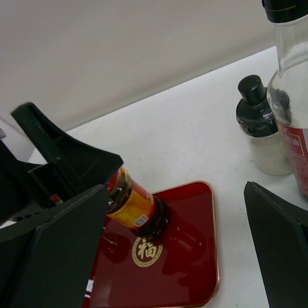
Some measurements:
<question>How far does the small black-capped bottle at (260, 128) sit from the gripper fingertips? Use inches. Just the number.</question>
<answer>6.5</answer>
